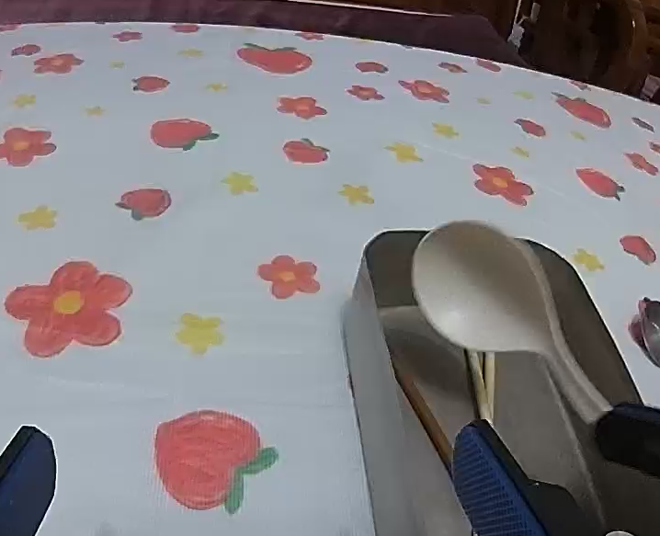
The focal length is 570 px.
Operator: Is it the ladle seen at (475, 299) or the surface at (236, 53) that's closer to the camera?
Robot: The ladle seen at (475, 299) is closer to the camera.
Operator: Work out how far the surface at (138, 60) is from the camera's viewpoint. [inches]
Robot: 21.0 inches or so.
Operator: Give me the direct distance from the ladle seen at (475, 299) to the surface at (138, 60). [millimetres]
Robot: roughly 457 millimetres
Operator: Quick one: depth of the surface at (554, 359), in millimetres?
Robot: Estimated at 206 millimetres.
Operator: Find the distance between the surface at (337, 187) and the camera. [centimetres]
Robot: About 40.6 centimetres from the camera.
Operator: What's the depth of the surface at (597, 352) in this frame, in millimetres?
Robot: The surface at (597, 352) sits about 263 millimetres away.
